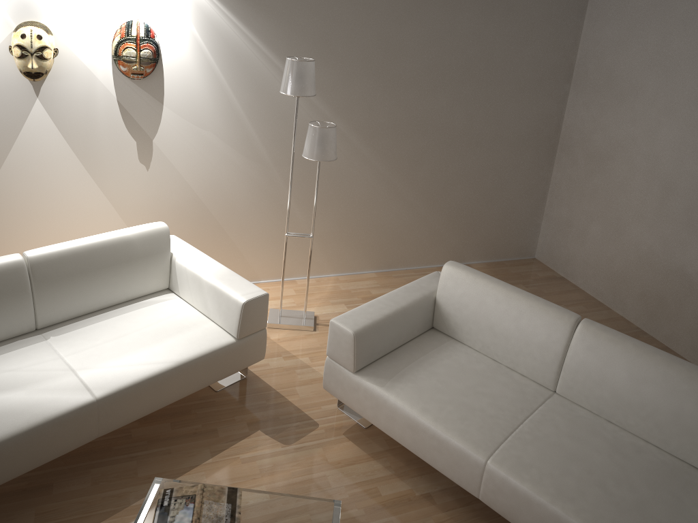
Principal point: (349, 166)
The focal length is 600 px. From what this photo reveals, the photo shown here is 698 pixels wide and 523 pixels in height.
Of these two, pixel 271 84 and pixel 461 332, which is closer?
pixel 461 332

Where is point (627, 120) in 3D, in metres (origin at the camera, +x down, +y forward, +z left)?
(-0.32, 4.27, -1.99)

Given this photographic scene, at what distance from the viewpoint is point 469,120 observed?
451 centimetres

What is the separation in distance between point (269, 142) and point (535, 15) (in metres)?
2.20

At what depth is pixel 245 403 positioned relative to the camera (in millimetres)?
3026

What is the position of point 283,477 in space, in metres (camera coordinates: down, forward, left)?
(1.36, 2.60, 0.29)

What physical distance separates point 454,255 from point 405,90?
58.4 inches

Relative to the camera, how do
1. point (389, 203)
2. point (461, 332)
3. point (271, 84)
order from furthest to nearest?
point (389, 203) → point (271, 84) → point (461, 332)

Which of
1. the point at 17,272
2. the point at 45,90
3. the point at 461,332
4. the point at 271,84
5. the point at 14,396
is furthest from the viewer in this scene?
the point at 271,84

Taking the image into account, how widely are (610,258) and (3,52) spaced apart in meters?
4.21

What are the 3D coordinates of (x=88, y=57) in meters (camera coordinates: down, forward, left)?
(-0.62, 3.40, 1.48)

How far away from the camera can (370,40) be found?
4.02 m

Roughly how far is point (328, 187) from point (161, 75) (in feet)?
4.50

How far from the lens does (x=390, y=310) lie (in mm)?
2927

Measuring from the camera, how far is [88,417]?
238 centimetres

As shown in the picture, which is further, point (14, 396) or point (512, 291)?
point (512, 291)

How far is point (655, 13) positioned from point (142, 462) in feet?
13.3

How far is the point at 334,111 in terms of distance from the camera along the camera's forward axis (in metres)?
4.08

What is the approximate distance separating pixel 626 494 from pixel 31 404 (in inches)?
89.0

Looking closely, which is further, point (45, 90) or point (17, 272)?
point (45, 90)

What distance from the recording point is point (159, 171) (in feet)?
12.3

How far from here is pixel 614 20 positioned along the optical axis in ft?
14.3

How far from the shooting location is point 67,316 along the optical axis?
286 centimetres
